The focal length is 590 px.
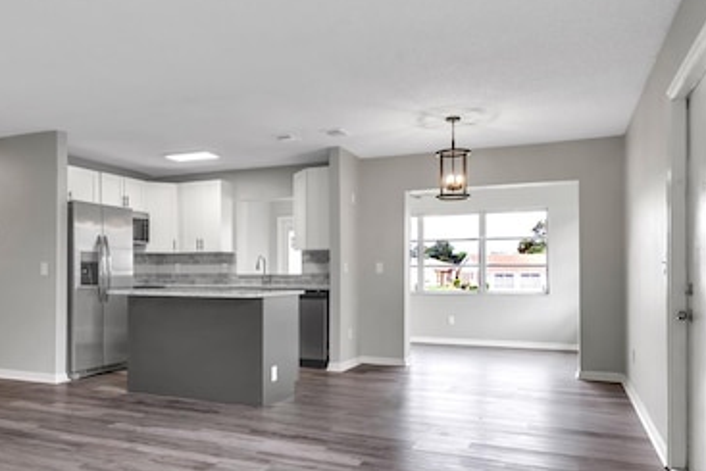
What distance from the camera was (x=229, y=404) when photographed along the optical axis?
4689 mm

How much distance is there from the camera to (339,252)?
6.68m

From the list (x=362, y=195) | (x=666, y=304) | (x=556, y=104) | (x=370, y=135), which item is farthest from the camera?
(x=362, y=195)

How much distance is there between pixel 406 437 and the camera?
3814 mm

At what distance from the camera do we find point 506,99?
16.2 feet

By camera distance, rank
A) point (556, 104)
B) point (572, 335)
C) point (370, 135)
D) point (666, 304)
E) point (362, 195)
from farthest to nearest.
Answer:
point (572, 335) → point (362, 195) → point (370, 135) → point (556, 104) → point (666, 304)

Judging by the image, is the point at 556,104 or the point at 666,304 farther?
the point at 556,104

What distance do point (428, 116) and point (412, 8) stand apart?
7.08 feet

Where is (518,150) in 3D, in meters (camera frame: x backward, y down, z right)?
(-6.75, -0.90, 1.79)

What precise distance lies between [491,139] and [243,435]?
413 centimetres

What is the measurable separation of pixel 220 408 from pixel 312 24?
9.63 feet

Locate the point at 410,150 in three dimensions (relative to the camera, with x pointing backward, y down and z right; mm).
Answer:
(-6939, -945, 637)

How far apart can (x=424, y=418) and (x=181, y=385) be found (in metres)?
2.11

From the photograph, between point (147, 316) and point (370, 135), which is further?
point (370, 135)

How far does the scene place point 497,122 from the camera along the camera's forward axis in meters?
5.68

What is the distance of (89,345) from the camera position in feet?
19.3

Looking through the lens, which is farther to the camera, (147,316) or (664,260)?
(147,316)

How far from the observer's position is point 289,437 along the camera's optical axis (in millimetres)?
3737

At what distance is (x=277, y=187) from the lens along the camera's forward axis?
7.73m

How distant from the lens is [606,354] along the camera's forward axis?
6173 mm

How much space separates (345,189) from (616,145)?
2.86 metres

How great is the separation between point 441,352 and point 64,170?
17.7ft

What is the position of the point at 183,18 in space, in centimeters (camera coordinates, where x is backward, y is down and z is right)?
(-330, -119, -95)
